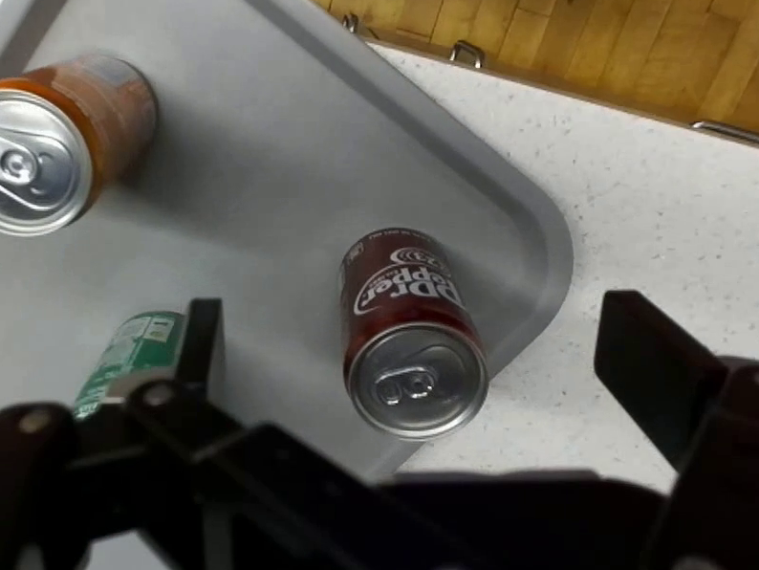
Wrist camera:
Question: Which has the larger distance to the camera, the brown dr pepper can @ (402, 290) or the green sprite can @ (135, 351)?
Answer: The green sprite can

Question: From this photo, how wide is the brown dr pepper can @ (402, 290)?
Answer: 5.2 cm

